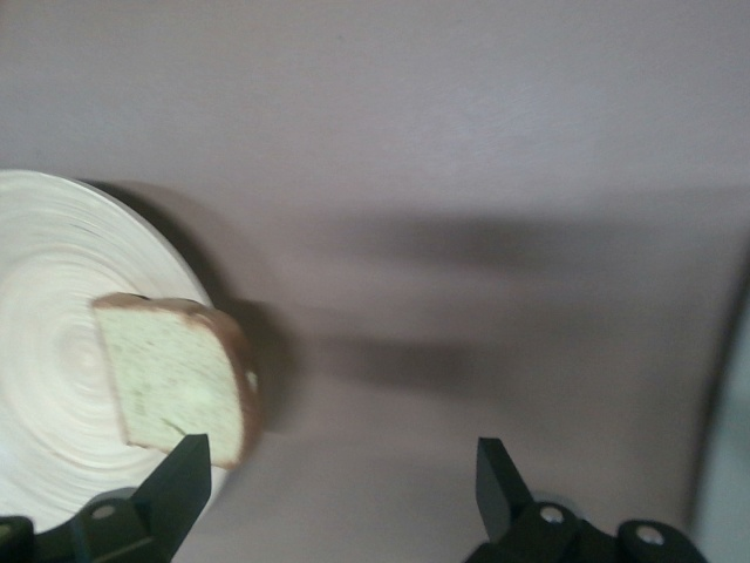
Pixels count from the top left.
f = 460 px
My fingers vs the bread: how far apart, left to right in cm?
left by 10.9
Should the hand be moved left or right to match up with the plate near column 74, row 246?
left
For pointing straight at the plate, is the needed shift up or down in the camera frame?
up
The bread: still ahead of the fingertips after they advance 30 cm in the direction they face? Yes or no?
no
